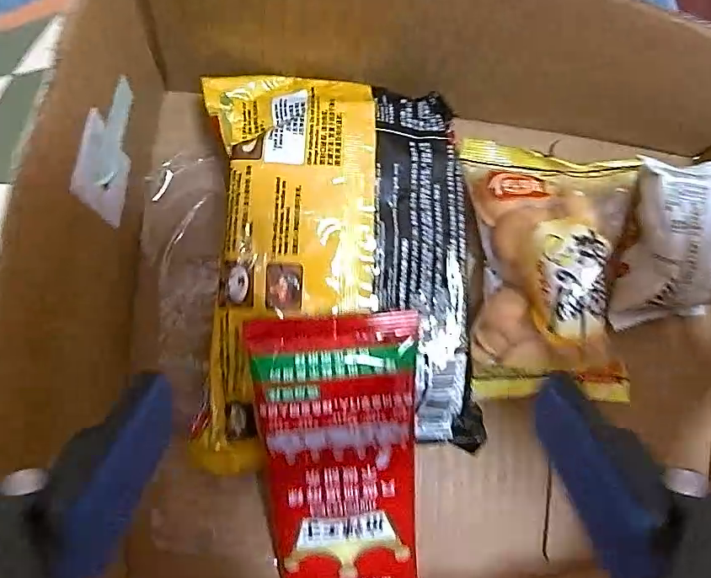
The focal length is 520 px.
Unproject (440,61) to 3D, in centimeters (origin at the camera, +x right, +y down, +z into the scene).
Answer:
(3.6, -9.4, 19.9)

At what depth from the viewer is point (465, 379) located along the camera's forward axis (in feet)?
0.669

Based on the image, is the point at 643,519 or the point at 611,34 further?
the point at 611,34

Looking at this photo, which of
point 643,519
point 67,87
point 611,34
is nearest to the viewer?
point 643,519

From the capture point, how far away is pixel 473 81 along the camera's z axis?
0.695 ft

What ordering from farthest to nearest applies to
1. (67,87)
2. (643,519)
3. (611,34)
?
1. (611,34)
2. (67,87)
3. (643,519)

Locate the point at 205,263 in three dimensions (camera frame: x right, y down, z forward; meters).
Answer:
(-0.065, -0.010, 0.217)

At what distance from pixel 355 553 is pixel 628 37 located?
0.782 ft

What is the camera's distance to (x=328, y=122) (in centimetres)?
19.0

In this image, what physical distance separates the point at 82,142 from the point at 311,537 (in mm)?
168

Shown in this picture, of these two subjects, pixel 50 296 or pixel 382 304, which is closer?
pixel 50 296

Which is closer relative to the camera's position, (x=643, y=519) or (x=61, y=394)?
(x=643, y=519)

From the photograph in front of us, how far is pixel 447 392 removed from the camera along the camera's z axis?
20.1cm

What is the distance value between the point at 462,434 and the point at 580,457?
12.2cm

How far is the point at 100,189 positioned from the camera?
0.165 meters

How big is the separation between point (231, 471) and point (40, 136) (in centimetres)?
13.9

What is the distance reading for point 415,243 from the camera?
7.71 inches

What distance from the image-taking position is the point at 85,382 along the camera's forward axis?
0.529 ft

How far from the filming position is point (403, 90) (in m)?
0.220

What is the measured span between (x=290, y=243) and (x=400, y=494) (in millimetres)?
107

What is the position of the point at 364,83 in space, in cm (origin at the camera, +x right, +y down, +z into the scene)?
(0.4, -9.0, 21.5)

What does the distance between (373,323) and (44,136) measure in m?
0.123

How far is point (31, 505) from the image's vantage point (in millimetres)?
68
